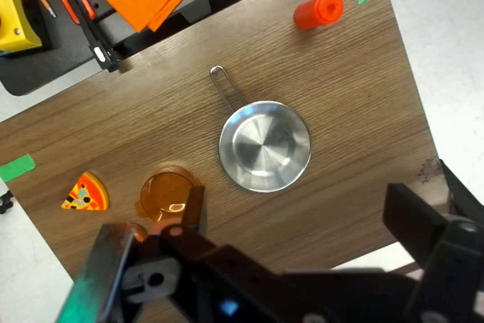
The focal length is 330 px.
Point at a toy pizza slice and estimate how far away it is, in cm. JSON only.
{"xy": [88, 193], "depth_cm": 49.9}
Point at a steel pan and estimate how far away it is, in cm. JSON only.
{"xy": [265, 145], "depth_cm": 50.0}
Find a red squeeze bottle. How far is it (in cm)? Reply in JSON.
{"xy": [317, 13], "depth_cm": 37.3}
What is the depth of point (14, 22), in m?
0.39
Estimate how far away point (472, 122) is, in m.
1.24
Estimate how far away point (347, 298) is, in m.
0.09
